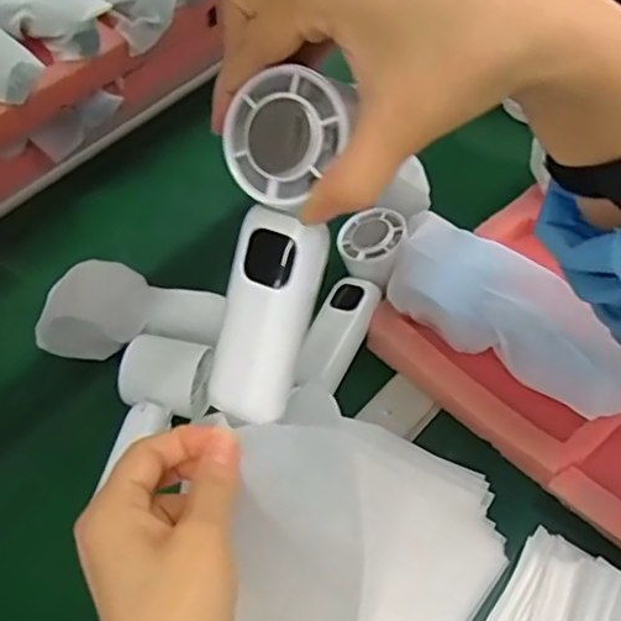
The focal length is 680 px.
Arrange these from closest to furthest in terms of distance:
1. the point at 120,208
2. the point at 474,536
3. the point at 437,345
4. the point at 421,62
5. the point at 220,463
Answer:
the point at 421,62, the point at 220,463, the point at 474,536, the point at 437,345, the point at 120,208

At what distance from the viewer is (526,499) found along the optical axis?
435 mm

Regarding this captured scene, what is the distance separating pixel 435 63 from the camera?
24.6 cm

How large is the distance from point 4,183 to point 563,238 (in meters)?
0.517

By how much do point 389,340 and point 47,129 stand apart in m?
0.406

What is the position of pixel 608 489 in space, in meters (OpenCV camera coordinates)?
(0.180, 0.109, 0.416)

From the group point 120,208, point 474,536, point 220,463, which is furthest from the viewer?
point 120,208

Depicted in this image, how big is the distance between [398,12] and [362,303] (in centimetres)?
28.6

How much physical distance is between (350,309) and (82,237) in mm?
313

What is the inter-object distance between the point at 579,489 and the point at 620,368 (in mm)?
80

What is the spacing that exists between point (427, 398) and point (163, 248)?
347 millimetres

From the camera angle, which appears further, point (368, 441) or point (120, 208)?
point (120, 208)

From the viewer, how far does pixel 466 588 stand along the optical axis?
1.333ft

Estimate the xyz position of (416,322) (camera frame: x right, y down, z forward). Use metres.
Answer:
(0.078, 0.010, 0.507)

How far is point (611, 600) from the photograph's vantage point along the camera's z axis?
0.369m

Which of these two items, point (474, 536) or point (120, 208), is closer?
point (474, 536)

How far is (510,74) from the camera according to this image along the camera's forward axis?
0.249 m

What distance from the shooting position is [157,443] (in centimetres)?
30.3

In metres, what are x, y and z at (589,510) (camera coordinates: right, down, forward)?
(0.167, 0.121, 0.410)

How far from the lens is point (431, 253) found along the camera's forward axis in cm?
47.3

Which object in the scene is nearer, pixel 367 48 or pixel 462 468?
pixel 367 48

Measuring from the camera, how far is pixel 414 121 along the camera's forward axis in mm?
252

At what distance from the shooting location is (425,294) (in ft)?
1.539
